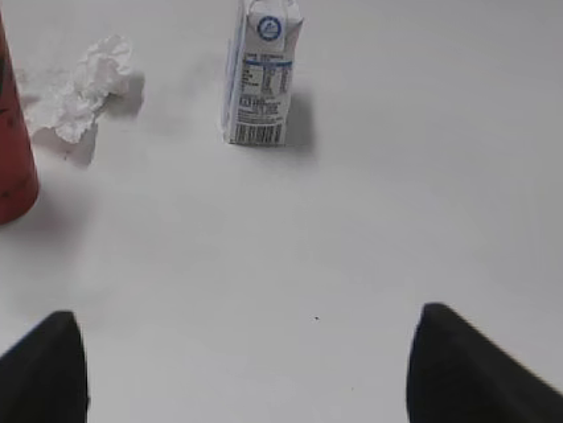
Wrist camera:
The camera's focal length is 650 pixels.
The distance from the camera to point x=516, y=282 is 0.41 m.
The distance between the camera and point x=379, y=99 comes out to 0.50 m.
The extra depth of point x=356, y=218 over point x=85, y=405 is 0.30 m.
Point x=259, y=224 has a depth from the camera of 0.41 m.
